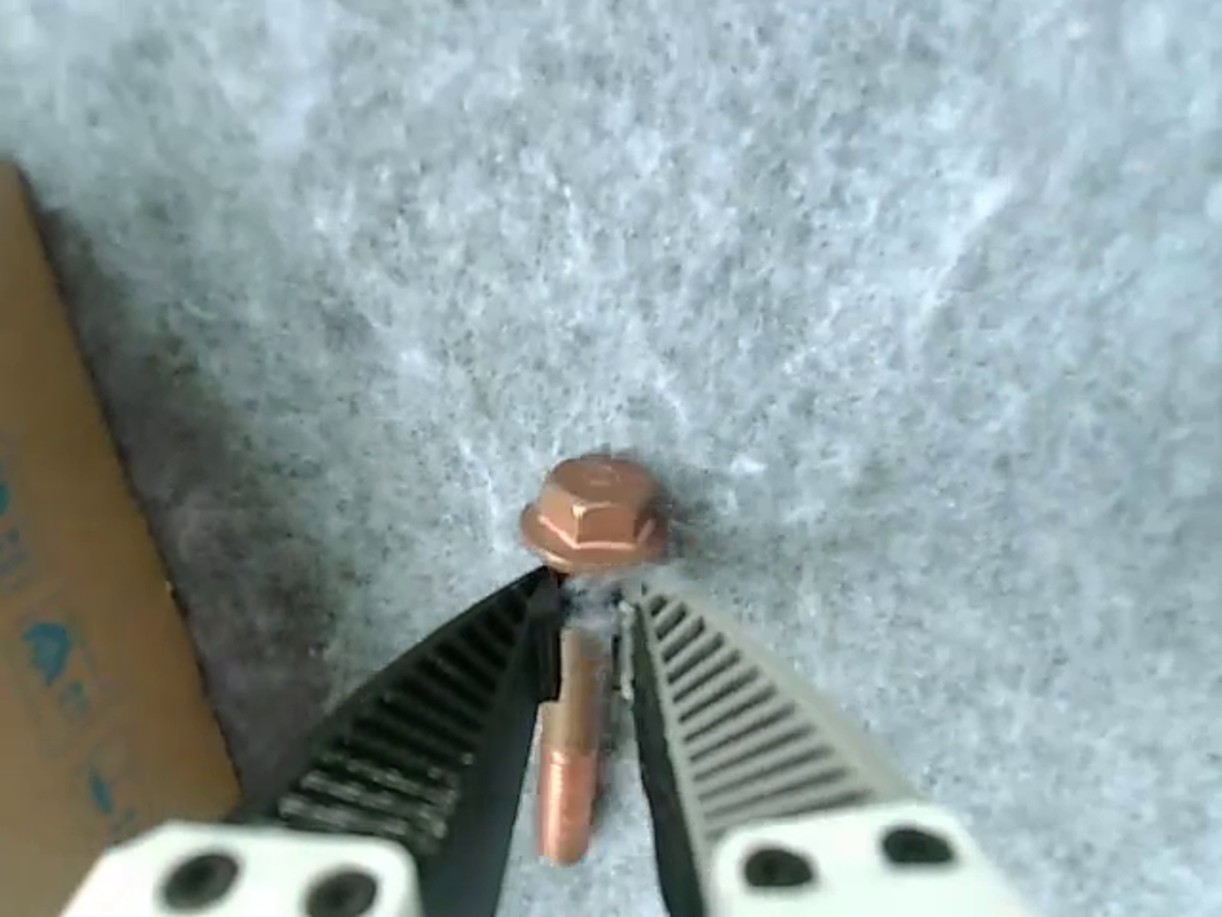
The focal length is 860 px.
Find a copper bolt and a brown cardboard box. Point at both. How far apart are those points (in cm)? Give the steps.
Copper bolt: pixel (592, 520), depth ≈ 11.1 cm
Brown cardboard box: pixel (111, 749), depth ≈ 12.3 cm
Offset across the image ≈ 7.6 cm
Depth offset = 12.3 − 11.1 = 1.2 cm
Distance = √(offset across the image² + depth offset²) = √(7.6² + 1.2²) = 7.7 cm
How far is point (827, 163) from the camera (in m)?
0.105
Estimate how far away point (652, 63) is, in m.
0.103
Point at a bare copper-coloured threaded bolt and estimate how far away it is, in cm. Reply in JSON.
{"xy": [569, 717], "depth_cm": 12.8}
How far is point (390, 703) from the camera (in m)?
0.098
